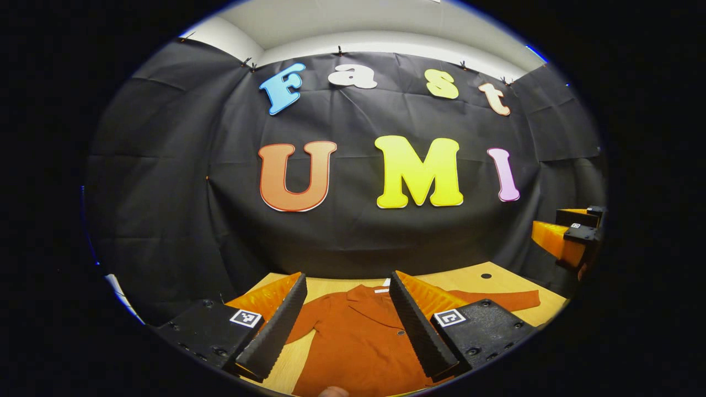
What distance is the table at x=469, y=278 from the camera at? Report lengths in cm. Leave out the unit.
56.0
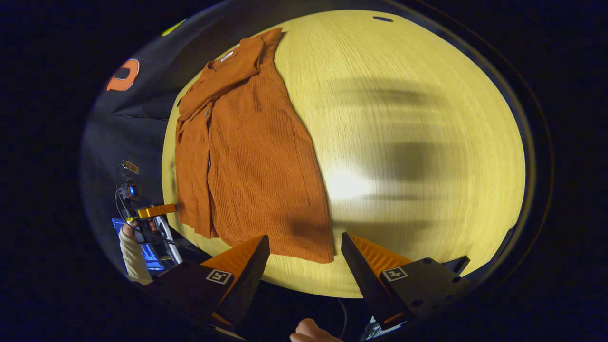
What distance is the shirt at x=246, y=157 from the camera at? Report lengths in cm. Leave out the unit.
20.5
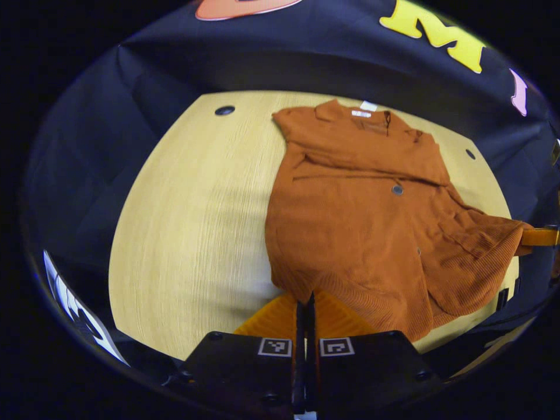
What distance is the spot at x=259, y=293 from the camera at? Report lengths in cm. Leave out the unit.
25.1
